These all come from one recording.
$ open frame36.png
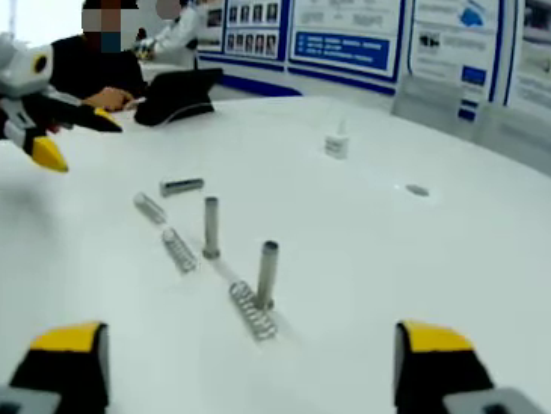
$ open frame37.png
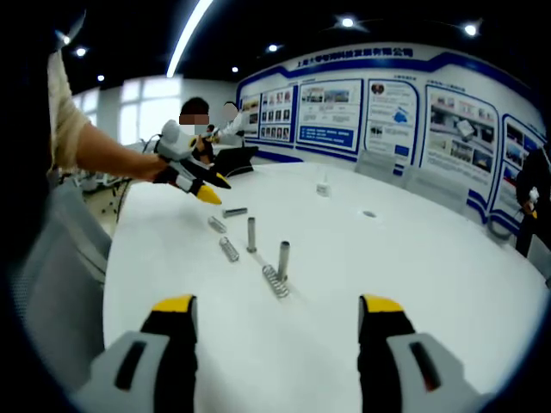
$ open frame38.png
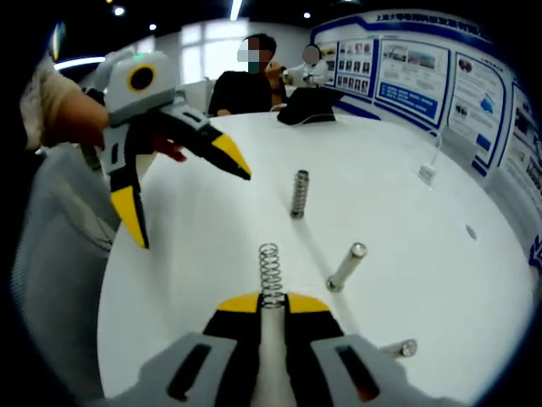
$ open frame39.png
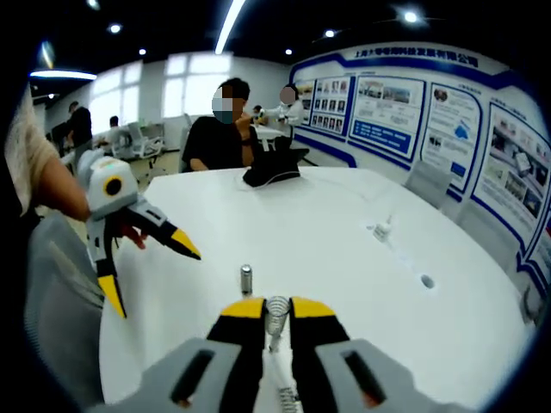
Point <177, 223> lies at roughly 36.4 centimetres from the camera.
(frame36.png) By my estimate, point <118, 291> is 22.7 centimetres from the camera.
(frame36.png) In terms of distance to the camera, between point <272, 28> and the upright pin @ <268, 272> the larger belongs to point <272, 28>.
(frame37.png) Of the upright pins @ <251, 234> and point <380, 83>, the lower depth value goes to the upright pins @ <251, 234>.
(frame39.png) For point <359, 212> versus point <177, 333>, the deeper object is point <359, 212>.
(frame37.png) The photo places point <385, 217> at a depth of 44.3 centimetres.
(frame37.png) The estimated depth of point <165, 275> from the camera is 20.9 centimetres.
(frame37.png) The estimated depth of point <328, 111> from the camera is 223.7 centimetres.
